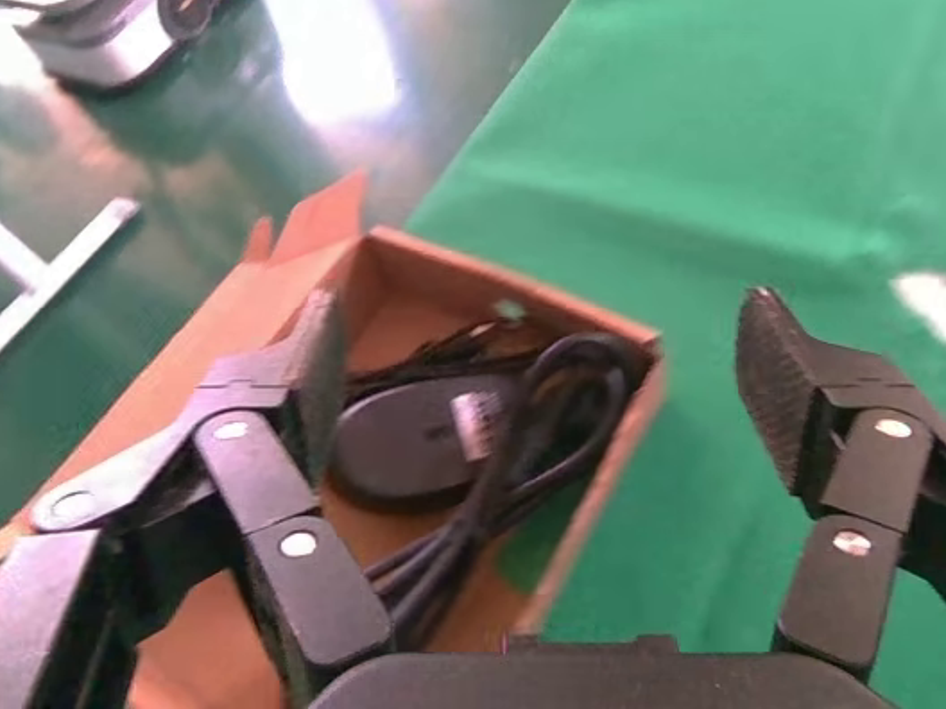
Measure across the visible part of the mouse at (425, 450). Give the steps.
True size ≈ 6.4 cm
Endpoints: (418, 381), (432, 506)
Apparent size = √((432 - 418)² + (506 - 381)²) = 126 px
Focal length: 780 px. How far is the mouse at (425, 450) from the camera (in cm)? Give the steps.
Distance = focal length · true size / apparent size = 780 · 6.4 / 126 = 39.6 cm
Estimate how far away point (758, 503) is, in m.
0.347
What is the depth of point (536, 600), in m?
0.323
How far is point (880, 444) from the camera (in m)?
0.107
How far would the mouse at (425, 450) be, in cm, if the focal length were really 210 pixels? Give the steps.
Distance = focal length · true size / apparent size = 210 · 6.4 / 126 = 10.7 cm
